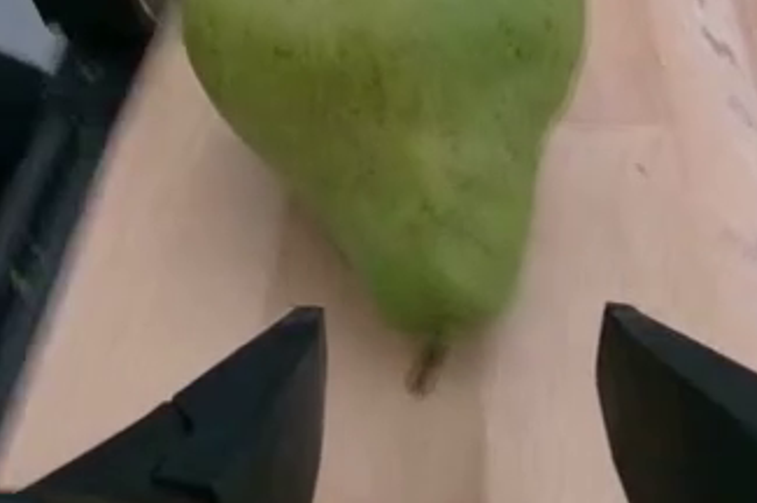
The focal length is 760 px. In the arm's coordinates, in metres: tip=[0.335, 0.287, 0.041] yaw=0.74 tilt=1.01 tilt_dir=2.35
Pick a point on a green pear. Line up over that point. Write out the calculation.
Green pear: at (385, 8)
Where the gripper would land: (458, 437)
Offset right in the picture ≈ -0.009 m
Offset up in the picture ≈ 0.048 m
Picture right, in the arm's axes = (cos(yaw), sin(yaw)) = (cos(0.74), sin(0.74)) = (0.738, 0.674)
Picture up, in the arm's axes = (-sin(yaw), cos(yaw)) = (-0.674, 0.738)
Move = offset right × picture right + offset up × picture up = -0.009 × (0.738, 0.674) + 0.048 × (-0.674, 0.738) = (-0.039, 0.029) m
Target = tip + move = (0.335, 0.287) + (-0.039, 0.029) = (0.296, 0.316) m
Distance to move = √((-0.039)² + 0.029²) = 0.049 m
Lined up to begin with (within 0.02 m)? 0.049 ≥ 0.02, so no
